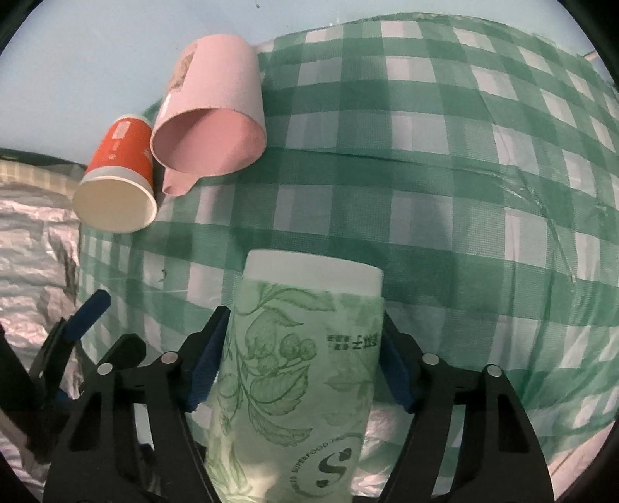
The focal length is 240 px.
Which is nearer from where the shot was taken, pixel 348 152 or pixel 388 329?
pixel 388 329

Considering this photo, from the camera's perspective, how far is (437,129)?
11.4cm

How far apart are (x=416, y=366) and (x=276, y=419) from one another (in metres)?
0.05

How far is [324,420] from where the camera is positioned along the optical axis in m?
0.07

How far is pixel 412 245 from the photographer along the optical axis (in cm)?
11.7

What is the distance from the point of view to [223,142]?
0.15 meters

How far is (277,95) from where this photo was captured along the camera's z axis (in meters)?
0.16

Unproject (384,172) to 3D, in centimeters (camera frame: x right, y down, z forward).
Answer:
(4.8, -4.5, 12.6)

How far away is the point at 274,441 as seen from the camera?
0.06 meters

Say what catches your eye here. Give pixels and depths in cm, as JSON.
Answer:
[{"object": "green checked tablecloth", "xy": [445, 201], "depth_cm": 11.1}, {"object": "green leaf-print paper cup", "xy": [301, 372], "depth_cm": 7.0}]

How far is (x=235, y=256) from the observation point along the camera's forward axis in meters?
0.16

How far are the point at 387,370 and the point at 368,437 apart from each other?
2.92 inches

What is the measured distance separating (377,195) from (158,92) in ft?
1.04

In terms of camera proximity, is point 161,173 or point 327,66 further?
point 161,173

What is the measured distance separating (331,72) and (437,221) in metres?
0.13

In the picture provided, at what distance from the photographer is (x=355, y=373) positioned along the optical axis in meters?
0.07

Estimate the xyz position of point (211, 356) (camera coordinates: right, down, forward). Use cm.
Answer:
(-3.5, 4.1, 8.3)
